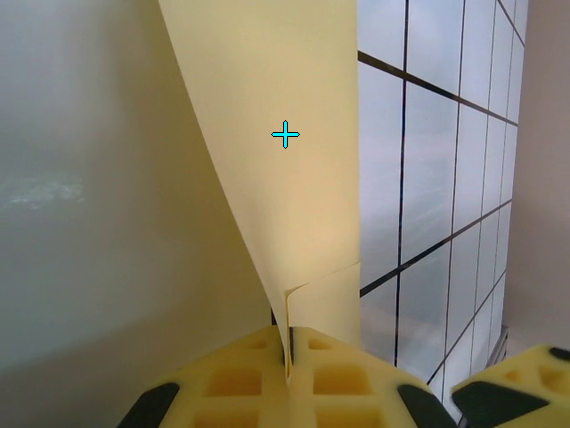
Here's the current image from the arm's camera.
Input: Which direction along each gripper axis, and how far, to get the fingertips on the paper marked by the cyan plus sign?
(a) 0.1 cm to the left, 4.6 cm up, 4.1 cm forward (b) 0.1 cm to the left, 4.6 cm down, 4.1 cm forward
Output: (a)
